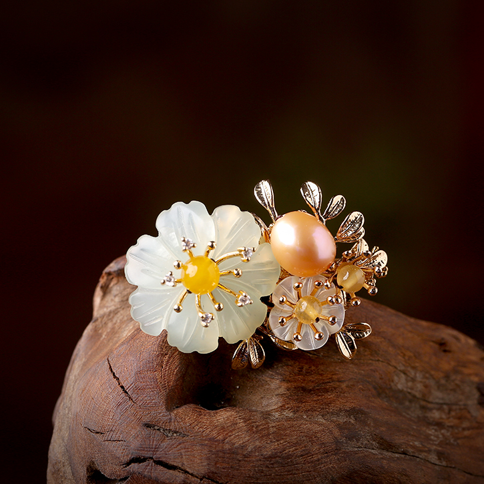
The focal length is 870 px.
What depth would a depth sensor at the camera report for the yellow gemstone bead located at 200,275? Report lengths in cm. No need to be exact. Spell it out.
thirteen centimetres

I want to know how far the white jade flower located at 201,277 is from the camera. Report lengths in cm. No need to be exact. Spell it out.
thirteen centimetres

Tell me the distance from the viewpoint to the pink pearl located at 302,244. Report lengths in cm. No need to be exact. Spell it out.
thirteen centimetres

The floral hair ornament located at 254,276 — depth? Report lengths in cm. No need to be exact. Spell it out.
fourteen centimetres

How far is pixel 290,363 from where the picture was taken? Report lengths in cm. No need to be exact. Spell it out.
fifteen centimetres

